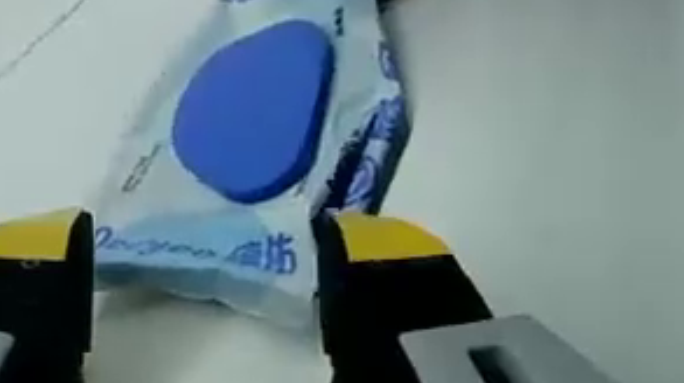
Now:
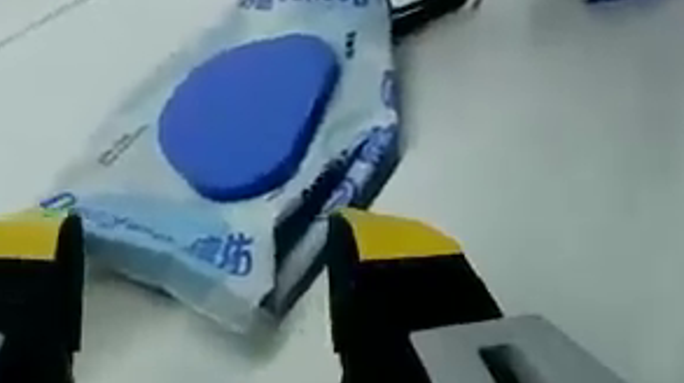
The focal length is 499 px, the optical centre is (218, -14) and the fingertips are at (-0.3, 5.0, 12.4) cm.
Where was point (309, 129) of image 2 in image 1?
[318, 115]
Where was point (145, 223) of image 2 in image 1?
[184, 241]
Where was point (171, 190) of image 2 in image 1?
[201, 202]
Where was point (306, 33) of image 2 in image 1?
[295, 18]
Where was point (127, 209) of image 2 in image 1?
[162, 232]
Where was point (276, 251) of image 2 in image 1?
[316, 244]
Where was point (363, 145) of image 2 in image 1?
[373, 122]
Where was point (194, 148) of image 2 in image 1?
[212, 155]
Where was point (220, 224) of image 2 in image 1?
[256, 227]
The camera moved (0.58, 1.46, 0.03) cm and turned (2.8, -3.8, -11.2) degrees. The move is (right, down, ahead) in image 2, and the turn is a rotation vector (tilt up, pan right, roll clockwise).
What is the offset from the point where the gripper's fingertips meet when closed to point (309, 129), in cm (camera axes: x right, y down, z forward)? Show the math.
In image 1: (318, 115)
Lens distortion: small
With the camera's turn undone = (318, 115) rotated by (-2.8, 3.8, 11.2) degrees = (324, 164)
Disparity in y = 164 - 129 = 35 px
Pixels from centre = 164 - (-14) = 178 px
Depth = (focal length * move down - pixels from centre * move ahead) / disparity = (499 * 1.46 - 178 * 0.03) / 35 = (728.54 - 5.34) / 35 = 723.2 / 35 = 20.7 cm
Right of the camera ~ 3.9 cm
Down from the camera ~ 6.2 cm
Offset = (right, down, depth) - fingertips = (3.9, 6.2, 20.7) - (-0.3, 5.0, 12.4) = (4.2, 1.2, 8.3) cm
Would the fingertips close on that exact spot? no
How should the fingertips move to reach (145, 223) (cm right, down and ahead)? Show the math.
In image 1: (184, 241)
Lens distortion: too large to triangulate
Depth ~ 16.9 cm
Right of the camera ~ -2.7 cm
Down from the camera ~ 8.8 cm
Offset = (right, down, depth) - fingertips = (-2.7, 8.8, 16.9) - (-0.3, 5.0, 12.4) = (-2.4, 3.8, 4.5) cm
Would the fingertips close on that exact spot? no
